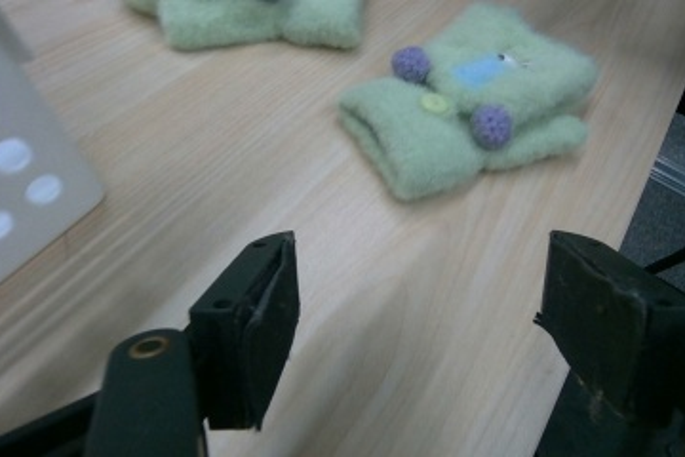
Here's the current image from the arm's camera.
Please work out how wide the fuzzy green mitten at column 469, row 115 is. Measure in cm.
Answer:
6.7 cm
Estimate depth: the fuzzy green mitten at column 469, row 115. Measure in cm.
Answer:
16.3 cm
